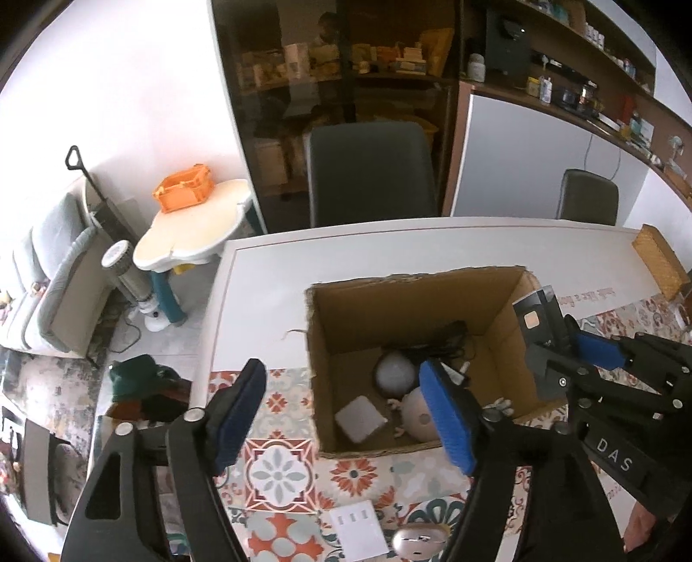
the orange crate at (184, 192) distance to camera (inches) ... 42
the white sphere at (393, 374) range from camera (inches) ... 11
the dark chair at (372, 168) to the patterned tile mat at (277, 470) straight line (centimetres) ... 76
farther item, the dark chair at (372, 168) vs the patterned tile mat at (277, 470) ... dark chair
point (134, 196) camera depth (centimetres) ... 120
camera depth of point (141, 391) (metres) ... 0.29
